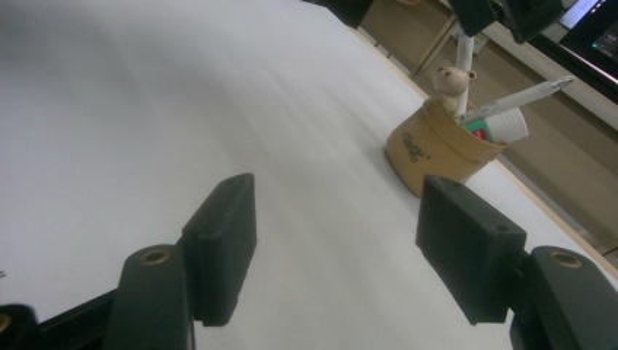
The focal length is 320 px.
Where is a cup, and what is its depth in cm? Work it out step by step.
Position in the image: (432, 148)
Edge pixels: (411, 116), (468, 179)
Apparent span = sqrt((468 - 411)^2 + (179 - 116)^2) = 85 px
Real span: about 7.5 cm
Depth = focal length * real span / apparent span = 320 * 7.5 / 85 = 28.2 cm
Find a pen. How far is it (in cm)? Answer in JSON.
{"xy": [541, 91], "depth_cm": 25.3}
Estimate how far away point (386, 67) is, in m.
0.534
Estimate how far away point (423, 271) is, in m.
0.233
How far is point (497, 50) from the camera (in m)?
1.354
